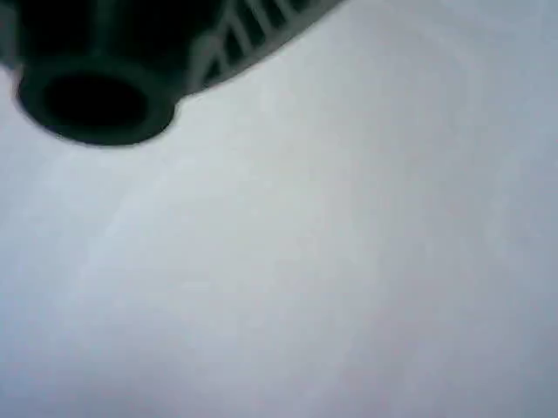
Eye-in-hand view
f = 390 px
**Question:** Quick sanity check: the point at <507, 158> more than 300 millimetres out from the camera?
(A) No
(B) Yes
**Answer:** (A) No

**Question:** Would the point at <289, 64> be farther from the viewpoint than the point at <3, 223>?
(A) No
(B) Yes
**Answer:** (A) No

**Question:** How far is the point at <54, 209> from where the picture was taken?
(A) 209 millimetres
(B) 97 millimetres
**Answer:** (A) 209 millimetres

